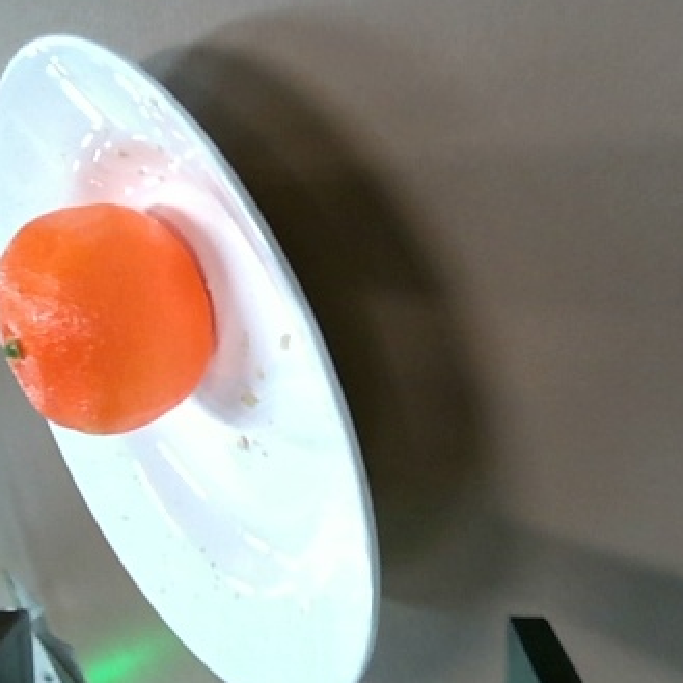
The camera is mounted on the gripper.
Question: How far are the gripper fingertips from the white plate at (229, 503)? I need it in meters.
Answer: 0.127 m

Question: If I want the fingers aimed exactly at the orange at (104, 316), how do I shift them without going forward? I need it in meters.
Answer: left: 0.051 m / up: 0.059 m

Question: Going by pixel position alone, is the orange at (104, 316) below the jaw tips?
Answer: no

